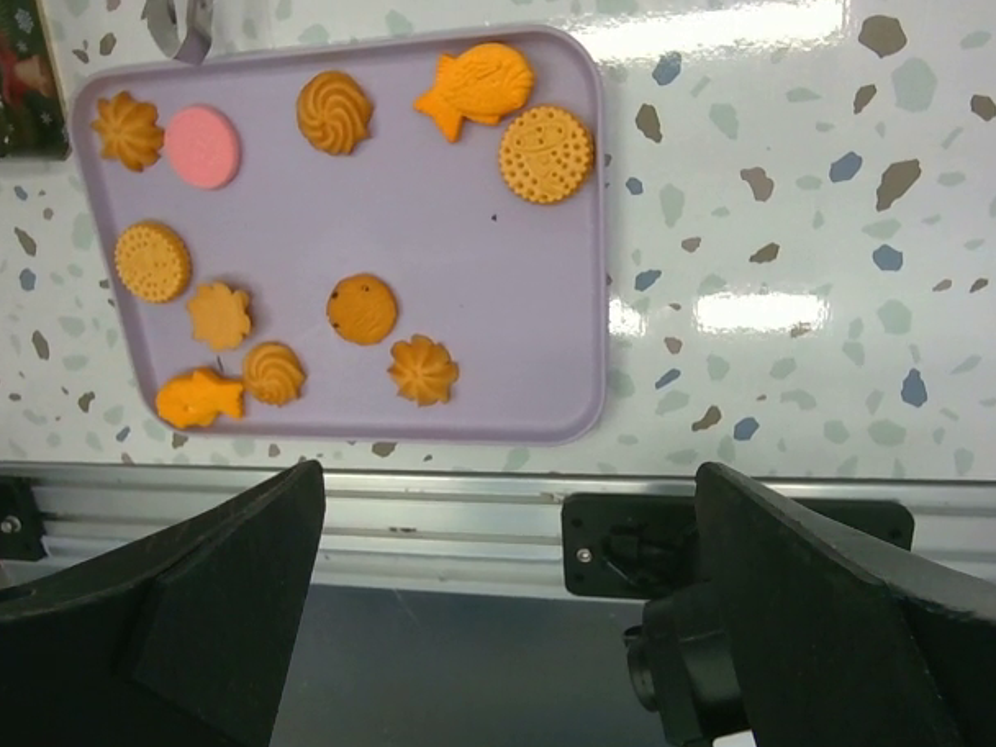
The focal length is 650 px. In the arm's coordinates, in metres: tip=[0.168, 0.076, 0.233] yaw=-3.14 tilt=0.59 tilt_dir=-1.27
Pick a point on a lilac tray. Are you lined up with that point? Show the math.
Lilac tray: pixel (495, 276)
Where the gripper would land: (591, 311)
Gap right in the image ≈ -0.054 m
Gap up in the image ≈ 0.018 m
Image right, in the arm's axes = (cos(yaw), sin(yaw)) = (cos(-3.14), sin(-3.14)) = (-1.000, -0.002)
Image up, in the arm's axes = (-sin(yaw), cos(yaw)) = (0.002, -1.000)
Move = gap right * image right + gap up * image up = -0.054 * (-1.000, -0.002) + 0.018 * (0.002, -1.000) = (0.054, -0.018) m
New position = tip + move = (0.168, 0.076) + (0.054, -0.018) = (0.222, 0.058) m
Distance to move = sqrt(0.054^2 + (-0.018)^2) = 0.057 m
Lined up (within 0.02 m)? 0.057 >= 0.02, so no
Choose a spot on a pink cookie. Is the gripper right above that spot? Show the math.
Pink cookie: pixel (200, 141)
Where the gripper would land: (591, 311)
Gap right in the image ≈ -0.222 m
Gap up in the image ≈ 0.090 m
Image right, in the arm's axes = (cos(yaw), sin(yaw)) = (cos(-3.14), sin(-3.14)) = (-1.000, -0.002)
Image up, in the arm's axes = (-sin(yaw), cos(yaw)) = (0.002, -1.000)
Move = gap right * image right + gap up * image up = -0.222 * (-1.000, -0.002) + 0.090 * (0.002, -1.000) = (0.222, -0.090) m
New position = tip + move = (0.168, 0.076) + (0.222, -0.090) = (0.390, -0.014) m
Distance to move = sqrt(0.222^2 + (-0.090)^2) = 0.240 m
Lined up (within 0.02 m)? 0.240 >= 0.02, so no
